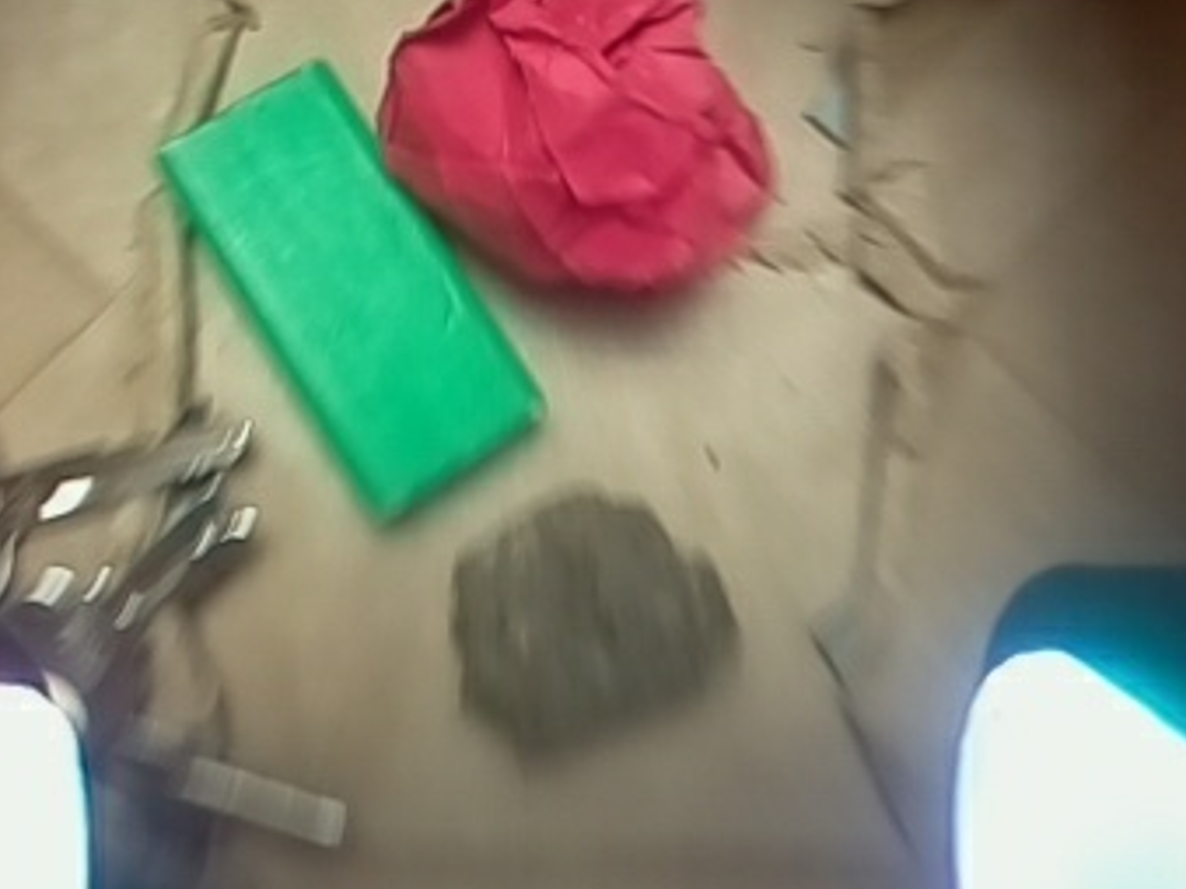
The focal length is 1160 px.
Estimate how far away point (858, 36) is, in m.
0.177
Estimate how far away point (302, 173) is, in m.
0.165
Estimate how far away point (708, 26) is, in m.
0.180
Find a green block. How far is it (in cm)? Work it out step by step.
Location: (358, 295)
Opposite edges: (241, 103), (466, 470)
Size in pixels = √((466 − 241)² + (470 − 103)²) = 430 px
Real size ≈ 6.1 cm
Depth = focal length × real size / size in pixels = 1160 × 6.1 / 430 = 16.5 cm
